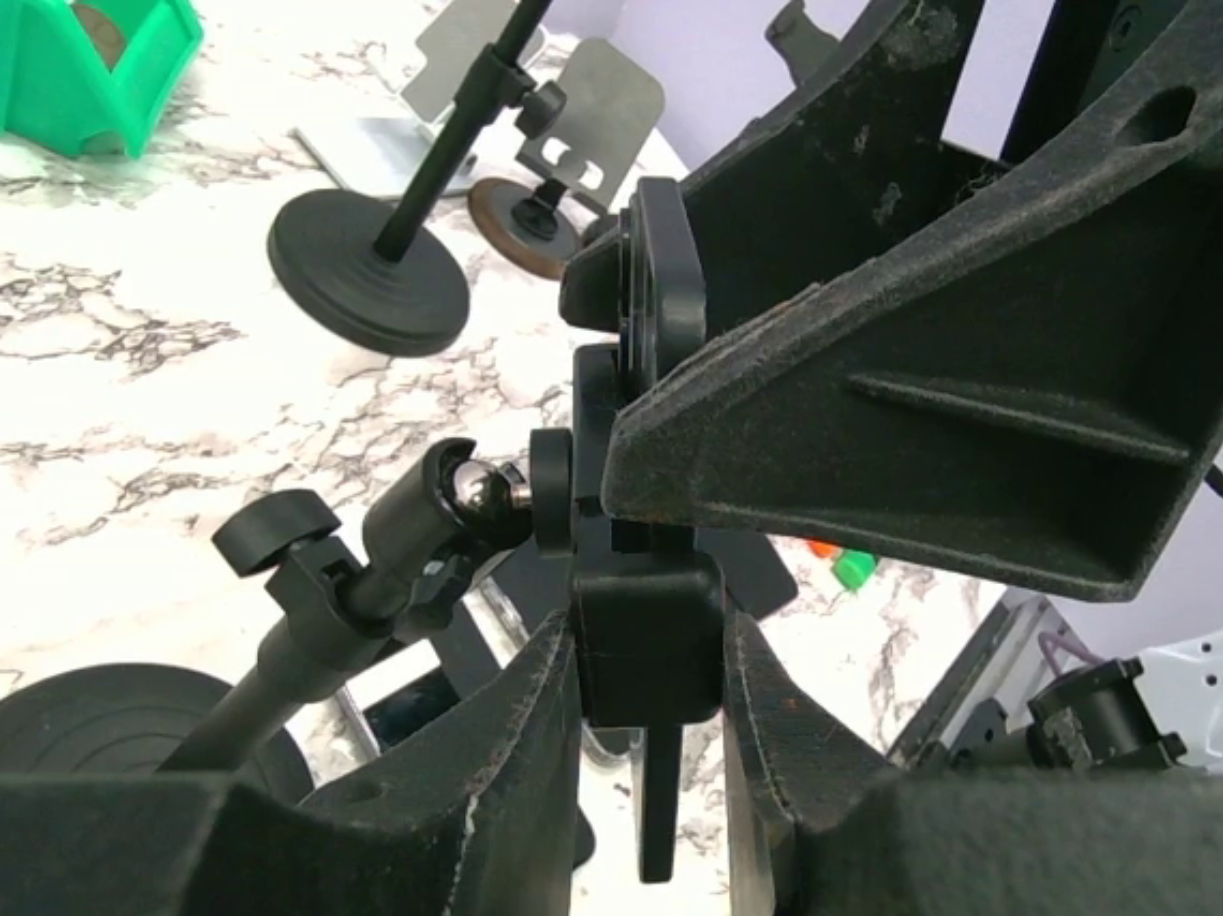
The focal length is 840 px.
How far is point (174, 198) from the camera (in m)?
0.420
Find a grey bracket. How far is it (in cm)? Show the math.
Position in the image: (588, 151)
Opposite edges: (562, 181), (629, 61)
Apparent size = √((629 − 562)² + (181 − 61)²) = 137 px
True size ≈ 8.9 cm
Depth = focal length × true size / apparent size = 840 × 8.9 / 137 = 54.6 cm
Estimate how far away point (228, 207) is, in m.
0.441
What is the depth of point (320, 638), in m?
0.184
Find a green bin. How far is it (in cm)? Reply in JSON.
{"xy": [65, 101], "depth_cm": 36.9}
